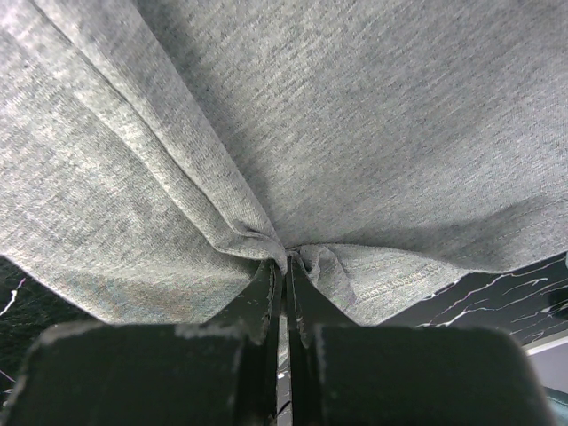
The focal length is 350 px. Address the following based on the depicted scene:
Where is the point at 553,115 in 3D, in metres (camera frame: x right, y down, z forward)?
(0.092, -0.035, 0.119)

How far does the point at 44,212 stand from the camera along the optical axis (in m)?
0.108

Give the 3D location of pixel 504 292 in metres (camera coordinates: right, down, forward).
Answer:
(0.139, 0.048, 0.220)

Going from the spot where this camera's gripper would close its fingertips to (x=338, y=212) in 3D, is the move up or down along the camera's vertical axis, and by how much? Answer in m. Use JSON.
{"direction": "up", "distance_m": 0.021}

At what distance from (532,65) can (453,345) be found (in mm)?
114

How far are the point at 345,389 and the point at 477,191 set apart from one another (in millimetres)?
134

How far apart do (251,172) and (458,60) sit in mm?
72

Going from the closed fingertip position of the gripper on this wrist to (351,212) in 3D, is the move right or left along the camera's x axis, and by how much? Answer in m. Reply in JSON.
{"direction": "right", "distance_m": 0.027}

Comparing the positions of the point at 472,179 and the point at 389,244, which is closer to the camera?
the point at 472,179

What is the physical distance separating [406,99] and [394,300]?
0.374 feet

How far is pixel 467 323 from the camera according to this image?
24.6 centimetres

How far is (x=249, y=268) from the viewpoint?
0.144 metres

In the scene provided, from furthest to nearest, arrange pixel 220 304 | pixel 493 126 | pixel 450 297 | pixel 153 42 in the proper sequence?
pixel 450 297 > pixel 220 304 > pixel 493 126 > pixel 153 42

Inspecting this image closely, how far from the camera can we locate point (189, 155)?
0.102 metres

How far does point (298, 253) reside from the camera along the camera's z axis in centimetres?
14.5

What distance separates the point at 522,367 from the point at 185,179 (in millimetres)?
100

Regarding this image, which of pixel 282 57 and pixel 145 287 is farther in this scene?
pixel 145 287

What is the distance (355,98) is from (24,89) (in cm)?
8.8

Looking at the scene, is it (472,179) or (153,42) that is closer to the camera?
(153,42)

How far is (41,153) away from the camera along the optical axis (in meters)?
0.097

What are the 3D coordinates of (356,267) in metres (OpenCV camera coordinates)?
(0.032, 0.024, 0.162)

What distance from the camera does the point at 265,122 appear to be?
0.344ft

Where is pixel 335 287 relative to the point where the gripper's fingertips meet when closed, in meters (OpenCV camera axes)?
(0.024, 0.014, 0.016)

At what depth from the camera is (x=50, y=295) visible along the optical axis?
145 millimetres

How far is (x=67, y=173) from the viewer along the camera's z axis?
0.103 m

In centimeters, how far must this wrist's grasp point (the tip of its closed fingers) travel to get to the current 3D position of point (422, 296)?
8.5

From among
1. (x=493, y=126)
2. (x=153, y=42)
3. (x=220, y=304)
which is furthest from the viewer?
(x=220, y=304)
